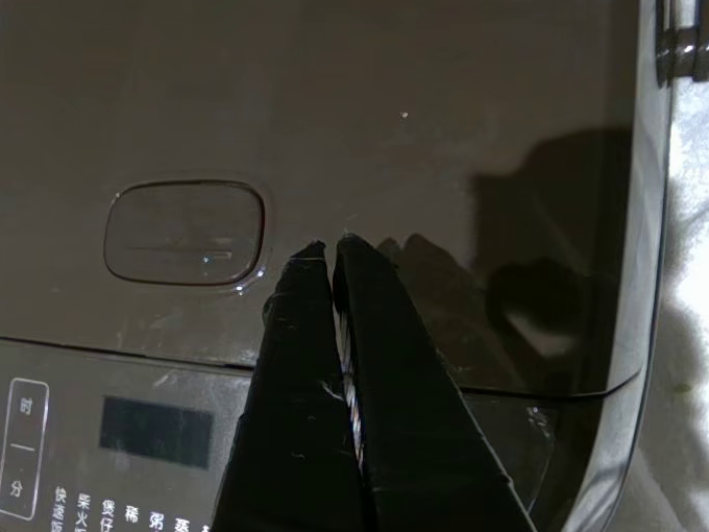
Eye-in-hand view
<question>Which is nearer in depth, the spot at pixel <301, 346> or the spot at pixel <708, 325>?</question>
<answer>spot at pixel <301, 346></answer>
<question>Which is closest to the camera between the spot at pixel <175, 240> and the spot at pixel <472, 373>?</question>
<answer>spot at pixel <472, 373></answer>
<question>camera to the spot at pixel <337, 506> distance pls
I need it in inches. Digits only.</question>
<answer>3.0</answer>
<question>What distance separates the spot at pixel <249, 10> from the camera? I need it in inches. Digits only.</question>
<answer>8.4</answer>
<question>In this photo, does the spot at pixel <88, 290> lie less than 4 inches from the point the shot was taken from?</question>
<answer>No</answer>
